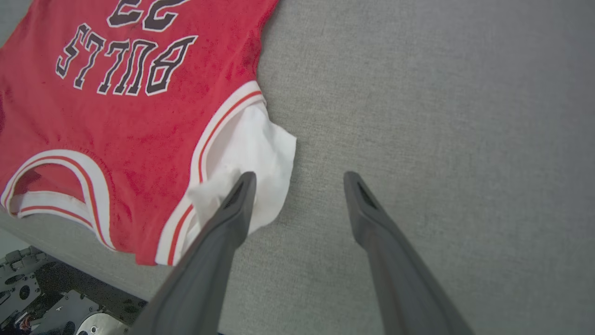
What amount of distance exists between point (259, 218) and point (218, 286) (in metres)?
0.094

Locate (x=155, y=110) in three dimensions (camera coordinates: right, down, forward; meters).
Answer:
(-0.124, -0.049, 0.198)

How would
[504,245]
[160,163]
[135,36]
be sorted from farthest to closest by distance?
[135,36] > [160,163] > [504,245]

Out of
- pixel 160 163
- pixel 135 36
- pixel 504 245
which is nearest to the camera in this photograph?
pixel 504 245

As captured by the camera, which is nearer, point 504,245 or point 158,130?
point 504,245

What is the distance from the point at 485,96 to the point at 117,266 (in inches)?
13.42

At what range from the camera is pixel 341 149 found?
0.594 ft

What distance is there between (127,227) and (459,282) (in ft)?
0.836

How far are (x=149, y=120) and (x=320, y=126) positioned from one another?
5.88 inches

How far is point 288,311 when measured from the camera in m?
0.165

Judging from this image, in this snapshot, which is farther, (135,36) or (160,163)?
(135,36)

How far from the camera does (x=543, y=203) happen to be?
0.162m

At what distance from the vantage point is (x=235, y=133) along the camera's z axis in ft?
0.582

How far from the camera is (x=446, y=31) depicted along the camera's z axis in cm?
20.3

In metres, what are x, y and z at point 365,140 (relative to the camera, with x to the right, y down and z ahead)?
(0.055, -0.021, 0.181)

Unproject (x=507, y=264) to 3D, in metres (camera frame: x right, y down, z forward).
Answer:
(0.149, 0.069, 0.152)

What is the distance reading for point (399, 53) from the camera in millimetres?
198

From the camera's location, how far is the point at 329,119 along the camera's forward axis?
187 millimetres

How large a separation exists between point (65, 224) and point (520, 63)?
436 millimetres

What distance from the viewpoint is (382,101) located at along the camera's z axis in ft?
0.616

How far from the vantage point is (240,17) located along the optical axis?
216mm

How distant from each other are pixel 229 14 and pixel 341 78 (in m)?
0.130

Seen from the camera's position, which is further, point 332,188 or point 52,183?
point 52,183
